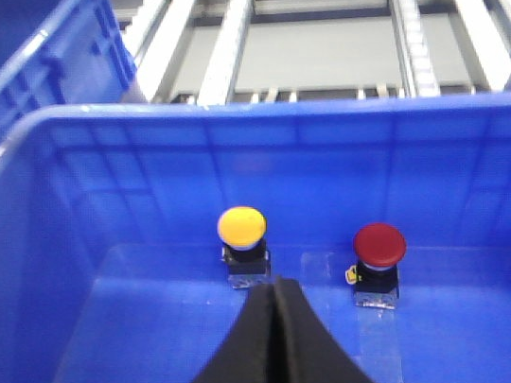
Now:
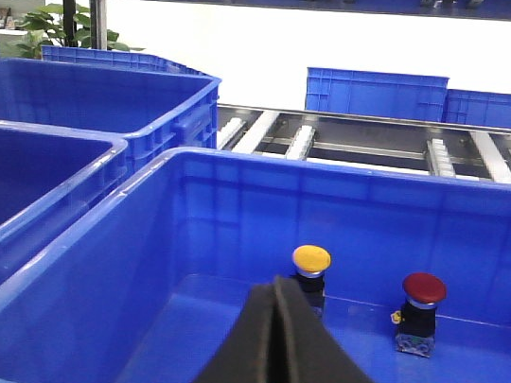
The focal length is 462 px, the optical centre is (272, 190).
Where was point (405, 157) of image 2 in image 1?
[364, 7]
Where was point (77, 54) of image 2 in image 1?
out of view
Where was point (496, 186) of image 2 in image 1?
[461, 104]
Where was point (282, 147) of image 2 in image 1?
[216, 19]
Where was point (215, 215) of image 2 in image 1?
[117, 183]
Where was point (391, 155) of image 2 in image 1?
[347, 7]
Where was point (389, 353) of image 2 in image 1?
[349, 310]
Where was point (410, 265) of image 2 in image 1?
[364, 204]
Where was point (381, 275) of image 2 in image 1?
[333, 218]
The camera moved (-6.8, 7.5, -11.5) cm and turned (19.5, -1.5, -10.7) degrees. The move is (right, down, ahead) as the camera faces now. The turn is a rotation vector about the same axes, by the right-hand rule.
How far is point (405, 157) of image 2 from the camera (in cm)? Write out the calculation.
In image 1: (364, 7)
Lens distortion: small
With the camera's turn undone = (364, 7) rotated by (-19.5, 1.5, 10.7) degrees = (387, 191)
Parallax in y = 191 - 157 = 34 px
Pixels from centre = 191 - 190 = 1 px
Depth = (focal length * move down - pixels from centre * move ahead) / parallax = (462 * 7.5 - 1 * (-11.5)) / 34 = (3465 - (-11.5)) / 34 = 3476.5 / 34 = 102.2 cm
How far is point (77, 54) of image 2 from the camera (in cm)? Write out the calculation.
In image 1: out of view, so can't triangulate
Depth by eye ≈ 151.7 cm
